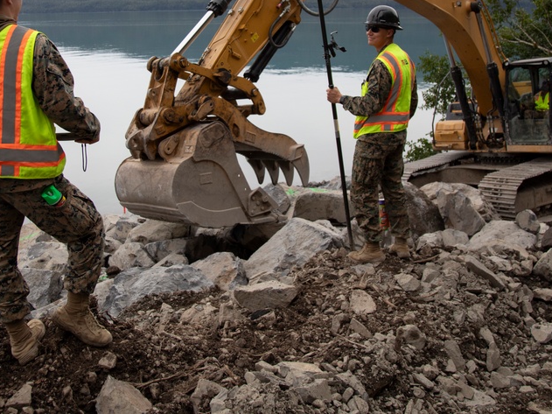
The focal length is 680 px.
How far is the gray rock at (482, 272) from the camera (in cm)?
499.2
